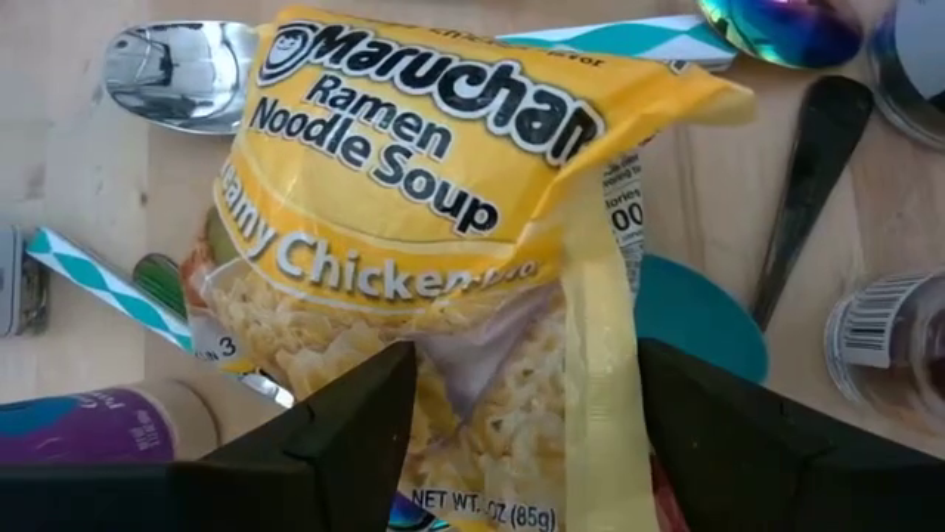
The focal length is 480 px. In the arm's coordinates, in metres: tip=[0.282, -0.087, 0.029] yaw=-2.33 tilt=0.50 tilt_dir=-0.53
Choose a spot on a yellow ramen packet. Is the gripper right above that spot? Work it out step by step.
Yellow ramen packet: at (445, 266)
Going straight down, the gripper lands at: (520, 354)
Offset right in the image ≈ -0.014 m
Offset up in the image ≈ 0.017 m
Image right, in the arm's axes = (cos(yaw), sin(yaw)) = (cos(-2.33), sin(-2.33)) = (-0.688, -0.725)
Image up, in the arm's axes = (-sin(yaw), cos(yaw)) = (0.725, -0.688)
Move = offset right * image right + offset up * image up = -0.014 * (-0.688, -0.725) + 0.017 * (0.725, -0.688) = (0.022, -0.002) m
New position = tip + move = (0.282, -0.087) + (0.022, -0.002) = (0.304, -0.089) m
Length of the move = sqrt(0.022^2 + (-0.002)^2) = 0.022 m
Lined up (within 0.02 m)? 0.022 >= 0.02, so no
